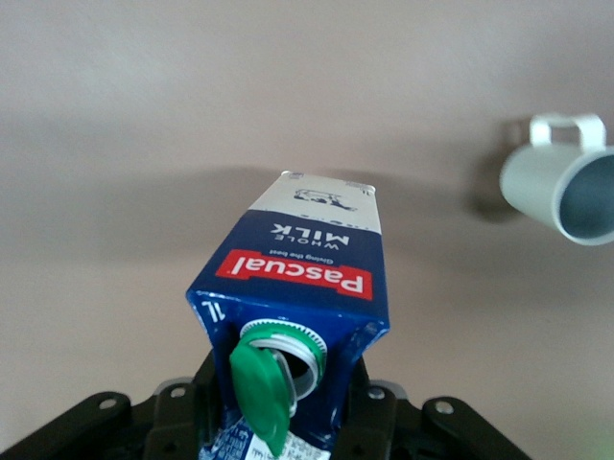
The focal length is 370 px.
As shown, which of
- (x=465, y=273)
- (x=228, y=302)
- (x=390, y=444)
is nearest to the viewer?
(x=390, y=444)

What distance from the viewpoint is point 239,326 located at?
12.3 cm

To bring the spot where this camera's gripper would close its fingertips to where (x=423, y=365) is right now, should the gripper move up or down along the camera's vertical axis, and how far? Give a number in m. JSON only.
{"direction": "down", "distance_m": 0.110}

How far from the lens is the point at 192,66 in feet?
1.17

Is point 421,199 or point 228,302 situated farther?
point 421,199

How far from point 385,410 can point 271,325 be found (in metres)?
0.04

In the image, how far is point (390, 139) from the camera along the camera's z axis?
0.39 meters

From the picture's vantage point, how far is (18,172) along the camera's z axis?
1.269 ft

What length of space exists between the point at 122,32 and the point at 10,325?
14.57 inches

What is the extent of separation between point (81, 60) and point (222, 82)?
5.30 inches

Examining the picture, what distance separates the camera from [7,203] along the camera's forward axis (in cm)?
39.8

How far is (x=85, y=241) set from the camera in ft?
1.36

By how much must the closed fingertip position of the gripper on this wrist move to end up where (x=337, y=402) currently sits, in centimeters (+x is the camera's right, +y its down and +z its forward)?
(2.0, -0.5, -3.8)

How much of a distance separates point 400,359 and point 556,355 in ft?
0.68

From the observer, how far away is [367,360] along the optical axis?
480mm

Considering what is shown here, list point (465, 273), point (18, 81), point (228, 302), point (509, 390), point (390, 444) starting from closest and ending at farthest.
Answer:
point (390, 444)
point (228, 302)
point (18, 81)
point (465, 273)
point (509, 390)

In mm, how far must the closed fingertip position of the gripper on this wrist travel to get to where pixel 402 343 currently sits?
343

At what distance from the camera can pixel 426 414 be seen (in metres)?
0.11

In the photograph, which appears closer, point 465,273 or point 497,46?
point 497,46

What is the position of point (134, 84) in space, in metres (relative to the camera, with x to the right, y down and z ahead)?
(-0.172, -0.146, 0.361)

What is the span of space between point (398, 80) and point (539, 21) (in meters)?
0.14

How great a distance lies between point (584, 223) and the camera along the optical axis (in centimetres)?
35.5

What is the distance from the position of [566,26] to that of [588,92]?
0.229 feet

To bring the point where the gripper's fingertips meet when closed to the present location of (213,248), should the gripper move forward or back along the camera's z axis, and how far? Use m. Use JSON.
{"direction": "forward", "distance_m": 0.258}

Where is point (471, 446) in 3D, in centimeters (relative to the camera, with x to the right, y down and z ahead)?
(4.0, 5.3, 9.1)

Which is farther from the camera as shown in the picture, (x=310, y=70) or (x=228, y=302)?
(x=310, y=70)

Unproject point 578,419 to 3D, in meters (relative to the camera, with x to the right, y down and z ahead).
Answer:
(0.381, 0.264, 0.525)
